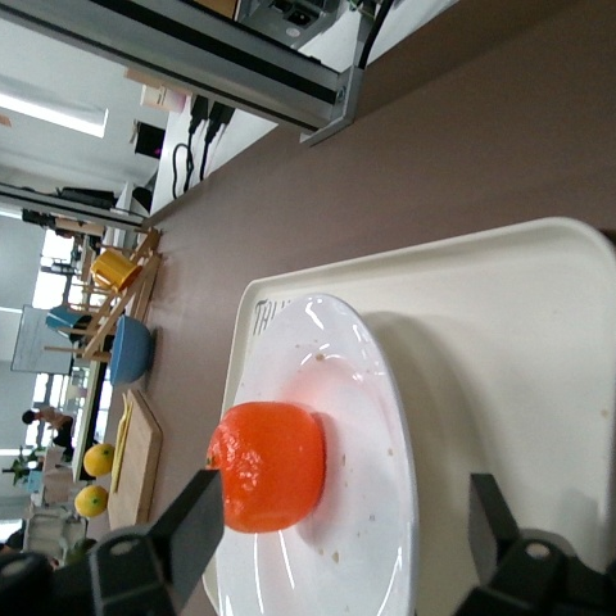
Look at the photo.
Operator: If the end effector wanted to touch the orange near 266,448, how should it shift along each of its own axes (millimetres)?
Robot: 50 millimetres left, 26 millimetres down and 101 millimetres forward
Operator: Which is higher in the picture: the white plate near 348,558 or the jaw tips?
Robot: the jaw tips
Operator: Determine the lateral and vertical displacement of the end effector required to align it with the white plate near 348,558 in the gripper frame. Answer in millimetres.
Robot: 6 millimetres left and 77 millimetres down
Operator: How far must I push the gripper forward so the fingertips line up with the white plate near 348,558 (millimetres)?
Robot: ~79 millimetres
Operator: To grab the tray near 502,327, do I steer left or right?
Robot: right
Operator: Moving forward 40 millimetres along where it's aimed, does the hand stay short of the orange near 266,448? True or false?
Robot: true
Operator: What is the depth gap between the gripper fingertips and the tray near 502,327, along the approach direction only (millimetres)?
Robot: ~40 millimetres
